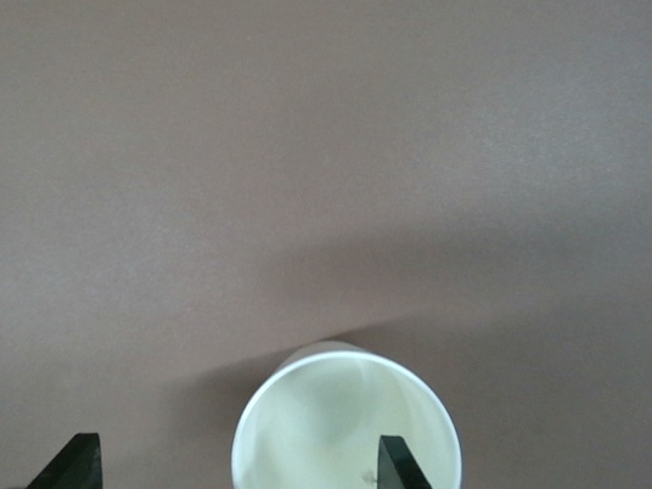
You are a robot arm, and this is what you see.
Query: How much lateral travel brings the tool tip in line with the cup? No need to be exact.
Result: The sideways correction needed to align the end effector with the cup is 3cm right.
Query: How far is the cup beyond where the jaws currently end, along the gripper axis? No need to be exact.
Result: The axial distance from the jaws to the cup is 6cm.
